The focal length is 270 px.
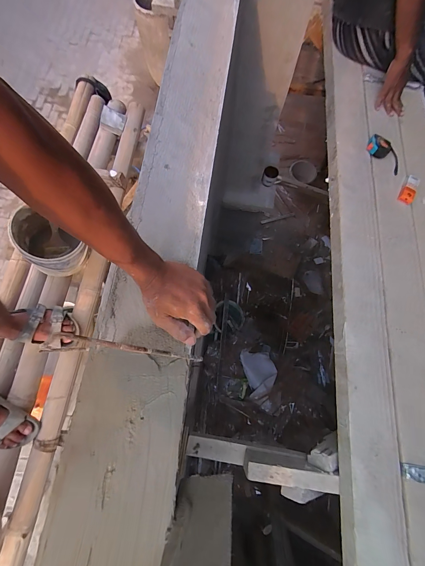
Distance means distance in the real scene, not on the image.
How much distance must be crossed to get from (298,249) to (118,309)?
1919 mm

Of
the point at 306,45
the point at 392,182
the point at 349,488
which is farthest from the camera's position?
the point at 306,45

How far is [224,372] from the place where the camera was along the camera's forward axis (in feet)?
5.855

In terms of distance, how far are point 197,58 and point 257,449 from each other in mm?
913

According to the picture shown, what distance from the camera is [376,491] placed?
609mm

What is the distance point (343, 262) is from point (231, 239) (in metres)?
1.427

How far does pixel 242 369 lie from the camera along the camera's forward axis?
1.736 metres

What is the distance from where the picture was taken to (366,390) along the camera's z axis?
66.9 cm

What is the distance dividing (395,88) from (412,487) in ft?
3.662

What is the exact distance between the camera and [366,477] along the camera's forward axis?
2.020ft

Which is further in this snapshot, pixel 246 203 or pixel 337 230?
pixel 246 203

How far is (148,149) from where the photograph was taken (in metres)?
0.477

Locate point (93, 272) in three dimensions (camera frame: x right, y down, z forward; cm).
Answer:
(-37.3, -3.4, 85.6)

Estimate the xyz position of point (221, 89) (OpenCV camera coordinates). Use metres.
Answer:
(0.016, -0.369, 0.519)

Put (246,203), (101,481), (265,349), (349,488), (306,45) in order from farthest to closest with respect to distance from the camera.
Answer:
(306,45)
(265,349)
(246,203)
(349,488)
(101,481)

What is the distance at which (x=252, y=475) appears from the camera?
2.158 feet

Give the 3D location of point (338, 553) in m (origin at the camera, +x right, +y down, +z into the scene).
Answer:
(0.581, 1.250, 1.262)

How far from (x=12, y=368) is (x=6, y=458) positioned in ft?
0.755

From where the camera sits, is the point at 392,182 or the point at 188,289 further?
the point at 392,182

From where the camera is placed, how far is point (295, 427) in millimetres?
1722

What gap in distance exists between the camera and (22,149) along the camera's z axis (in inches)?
8.23

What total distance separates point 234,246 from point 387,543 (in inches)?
70.50

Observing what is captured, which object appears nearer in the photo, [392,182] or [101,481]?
[101,481]
